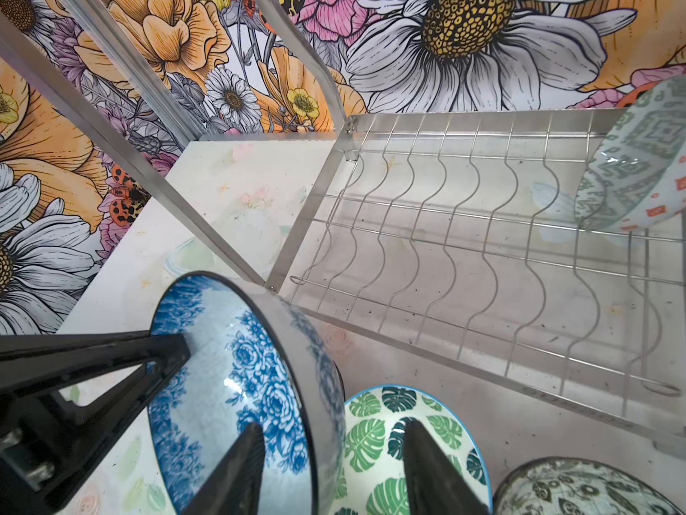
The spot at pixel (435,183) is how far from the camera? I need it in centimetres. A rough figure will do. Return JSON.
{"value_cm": 42}
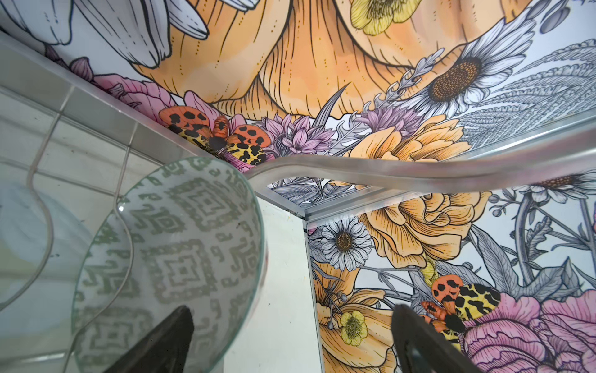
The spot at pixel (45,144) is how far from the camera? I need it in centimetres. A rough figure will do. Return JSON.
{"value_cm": 14}
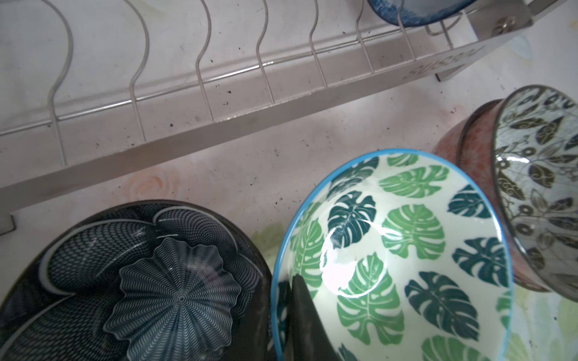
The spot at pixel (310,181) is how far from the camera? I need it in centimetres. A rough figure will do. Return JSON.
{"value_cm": 17}
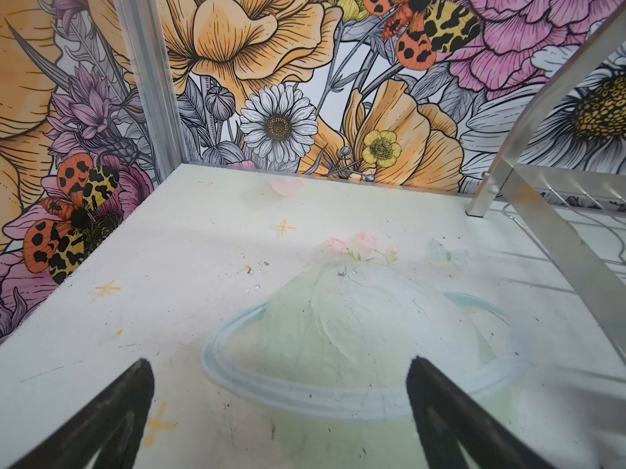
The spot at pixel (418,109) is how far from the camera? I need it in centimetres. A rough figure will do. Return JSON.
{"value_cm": 40}
